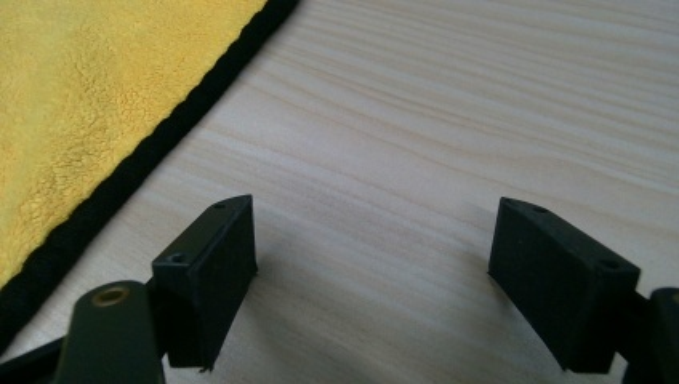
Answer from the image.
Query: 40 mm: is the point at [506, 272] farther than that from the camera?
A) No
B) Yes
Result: B) Yes
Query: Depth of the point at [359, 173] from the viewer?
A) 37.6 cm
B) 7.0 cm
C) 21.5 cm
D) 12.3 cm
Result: D) 12.3 cm
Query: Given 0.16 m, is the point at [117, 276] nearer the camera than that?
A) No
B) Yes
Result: B) Yes
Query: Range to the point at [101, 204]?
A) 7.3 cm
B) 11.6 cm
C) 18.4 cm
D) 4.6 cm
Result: B) 11.6 cm
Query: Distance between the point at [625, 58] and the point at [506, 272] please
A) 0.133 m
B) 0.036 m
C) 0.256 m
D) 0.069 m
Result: A) 0.133 m
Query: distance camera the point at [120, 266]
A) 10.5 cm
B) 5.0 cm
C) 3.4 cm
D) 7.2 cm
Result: A) 10.5 cm
